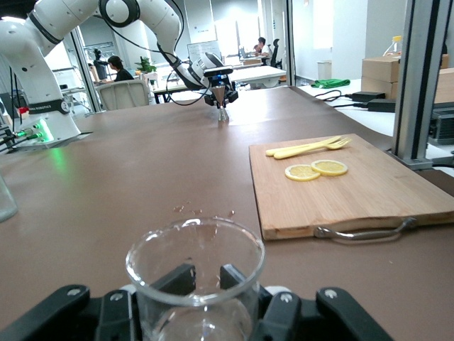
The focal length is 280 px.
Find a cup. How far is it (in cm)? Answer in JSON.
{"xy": [181, 264], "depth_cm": 14.1}
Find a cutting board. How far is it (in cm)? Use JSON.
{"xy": [380, 192], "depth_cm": 36.9}
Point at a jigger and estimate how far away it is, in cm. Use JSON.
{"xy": [218, 90], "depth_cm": 96.3}
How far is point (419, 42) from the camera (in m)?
0.394
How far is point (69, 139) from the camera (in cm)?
103.0
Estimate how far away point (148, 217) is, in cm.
42.5
